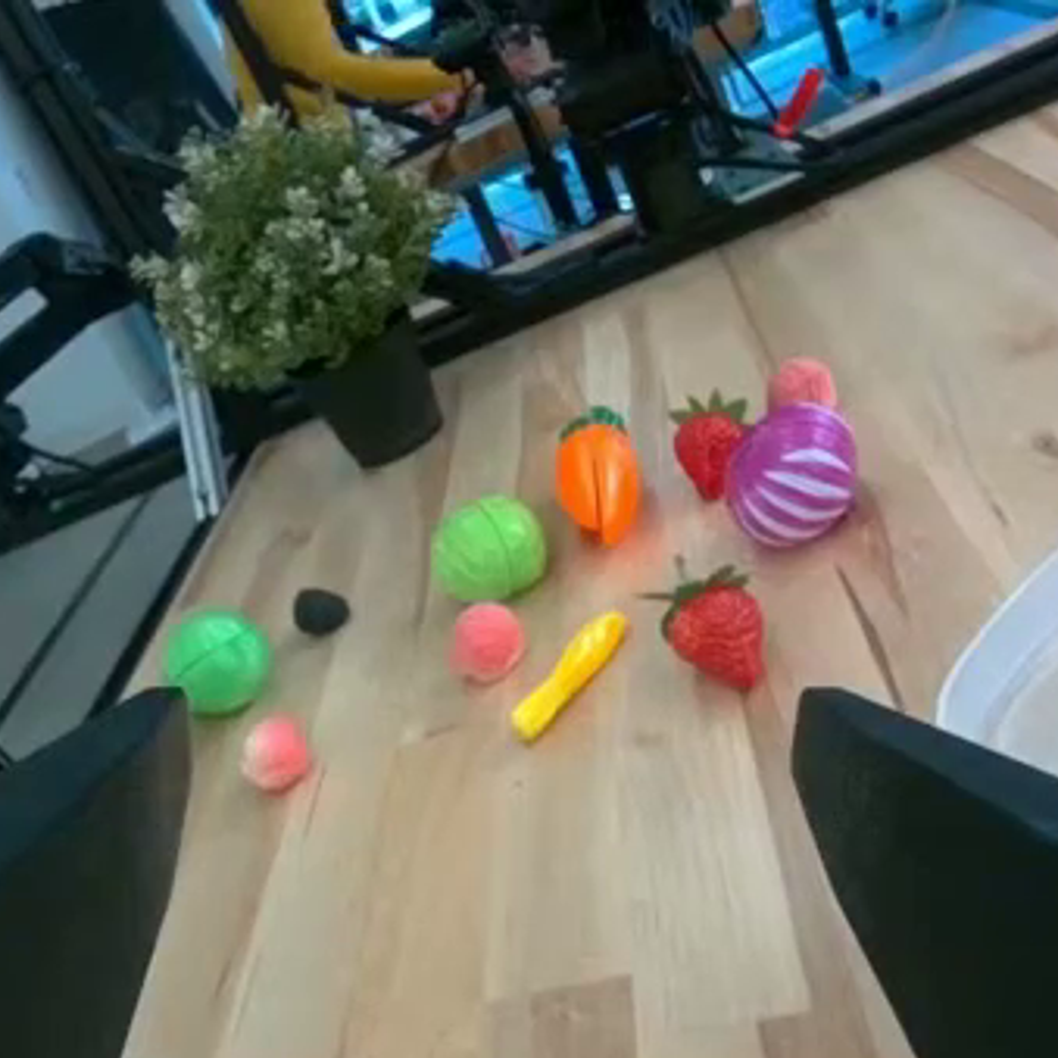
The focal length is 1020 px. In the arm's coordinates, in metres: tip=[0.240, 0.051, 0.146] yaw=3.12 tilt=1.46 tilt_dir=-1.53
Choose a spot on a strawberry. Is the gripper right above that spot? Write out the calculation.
Strawberry: at (713, 422)
Where the gripper would land: below the picture
Error right in the picture: about 0.061 m
Error up in the picture: about 0.330 m
Picture right, in the arm's axes = (cos(yaw), sin(yaw)) = (cos(3.12), sin(3.12)) = (-1.000, 0.022)
Picture up, in the arm's axes = (-sin(yaw), cos(yaw)) = (-0.022, -1.000)
Move = error right * picture right + error up * picture up = 0.061 * (-1.000, 0.022) + 0.330 * (-0.022, -1.000) = (-0.068, -0.329) m
Target = tip + move = (0.240, 0.051) + (-0.068, -0.329) = (0.172, -0.278) m
Length of the move = sqrt((-0.068)^2 + (-0.329)^2) = 0.336 m
Lined up (within 0.02 m)? 0.336 >= 0.02, so no
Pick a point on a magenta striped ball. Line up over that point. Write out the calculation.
Magenta striped ball: at (794, 457)
Where the gripper would land: below the picture
Error right in the picture: about 0.076 m
Error up in the picture: about 0.250 m
Picture right, in the arm's axes = (cos(yaw), sin(yaw)) = (cos(3.12), sin(3.12)) = (-1.000, 0.022)
Picture up, in the arm's axes = (-sin(yaw), cos(yaw)) = (-0.022, -1.000)
Move = error right * picture right + error up * picture up = 0.076 * (-1.000, 0.022) + 0.250 * (-0.022, -1.000) = (-0.082, -0.248) m
Target = tip + move = (0.240, 0.051) + (-0.082, -0.248) = (0.158, -0.197) m
Length of the move = sqrt((-0.082)^2 + (-0.248)^2) = 0.261 m
Lined up before the move (within 0.02 m)? 0.261 >= 0.02, so no
